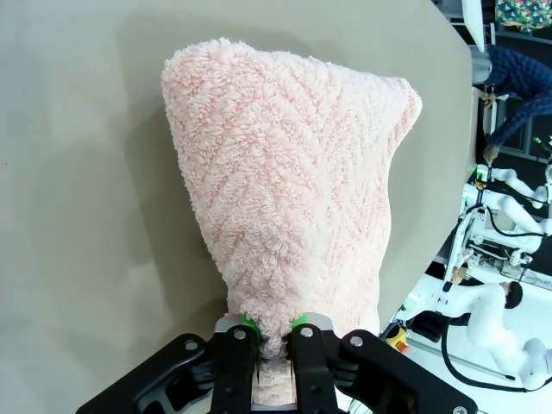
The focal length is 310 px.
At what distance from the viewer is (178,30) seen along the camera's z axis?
13.4 centimetres

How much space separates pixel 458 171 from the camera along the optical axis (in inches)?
31.09

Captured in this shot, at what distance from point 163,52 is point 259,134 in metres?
0.077

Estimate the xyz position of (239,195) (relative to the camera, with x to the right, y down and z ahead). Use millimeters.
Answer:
(-12, -6, 108)

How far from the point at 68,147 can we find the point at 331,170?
11.4cm

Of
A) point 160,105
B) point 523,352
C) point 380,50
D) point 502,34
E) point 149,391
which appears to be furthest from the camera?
point 502,34

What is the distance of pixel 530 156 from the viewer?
3.402 metres

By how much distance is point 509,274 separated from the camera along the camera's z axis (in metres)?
3.747

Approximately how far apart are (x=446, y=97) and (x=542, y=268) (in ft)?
16.296

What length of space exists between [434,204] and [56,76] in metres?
0.676

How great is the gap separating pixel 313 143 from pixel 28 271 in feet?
0.442

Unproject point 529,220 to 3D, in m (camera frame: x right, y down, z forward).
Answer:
(1.620, 0.052, 1.526)

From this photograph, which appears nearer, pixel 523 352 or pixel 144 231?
pixel 144 231

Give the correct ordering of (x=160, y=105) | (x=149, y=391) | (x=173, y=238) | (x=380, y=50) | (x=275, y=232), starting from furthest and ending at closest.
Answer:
(x=380, y=50) → (x=173, y=238) → (x=160, y=105) → (x=275, y=232) → (x=149, y=391)

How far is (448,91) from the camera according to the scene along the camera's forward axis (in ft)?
1.826

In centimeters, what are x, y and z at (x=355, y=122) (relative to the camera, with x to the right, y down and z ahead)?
(3.5, -3.9, 13.0)

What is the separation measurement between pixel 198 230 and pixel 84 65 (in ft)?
0.356

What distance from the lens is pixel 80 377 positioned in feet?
0.436

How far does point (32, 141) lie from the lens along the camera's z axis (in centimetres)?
9.8

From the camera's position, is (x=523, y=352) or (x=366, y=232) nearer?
(x=366, y=232)

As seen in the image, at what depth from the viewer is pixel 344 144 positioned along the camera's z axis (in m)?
0.129

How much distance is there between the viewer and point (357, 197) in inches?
5.91

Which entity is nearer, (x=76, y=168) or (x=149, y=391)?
(x=149, y=391)
